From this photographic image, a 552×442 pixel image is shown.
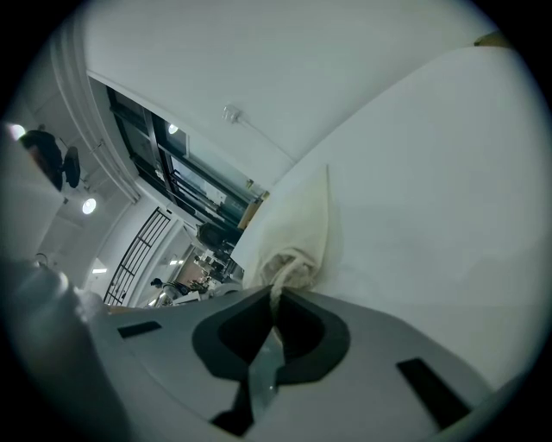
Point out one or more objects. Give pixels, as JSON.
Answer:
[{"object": "drawstring", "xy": [276, 299]}, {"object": "bag", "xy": [297, 234]}]

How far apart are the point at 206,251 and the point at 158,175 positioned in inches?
122.90

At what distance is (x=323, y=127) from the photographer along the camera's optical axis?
518 millimetres

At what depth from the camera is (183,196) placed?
2934mm

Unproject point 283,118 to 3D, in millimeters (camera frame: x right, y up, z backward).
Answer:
(34, 515, -557)

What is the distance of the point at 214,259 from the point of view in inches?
170.52

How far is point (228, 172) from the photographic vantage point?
161.9 centimetres

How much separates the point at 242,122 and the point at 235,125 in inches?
2.70

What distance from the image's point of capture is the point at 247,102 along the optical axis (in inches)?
21.09

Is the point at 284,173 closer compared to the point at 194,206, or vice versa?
the point at 284,173

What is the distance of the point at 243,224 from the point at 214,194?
148.8 centimetres

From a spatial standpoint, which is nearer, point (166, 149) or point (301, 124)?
point (301, 124)

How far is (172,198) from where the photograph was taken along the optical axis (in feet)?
10.963

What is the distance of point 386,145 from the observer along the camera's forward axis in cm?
16.2

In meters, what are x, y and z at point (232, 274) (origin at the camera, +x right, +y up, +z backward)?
(-0.471, -0.568, -1.290)

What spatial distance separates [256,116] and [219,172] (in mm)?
1299

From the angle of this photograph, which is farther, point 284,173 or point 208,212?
point 208,212

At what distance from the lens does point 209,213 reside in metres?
3.199
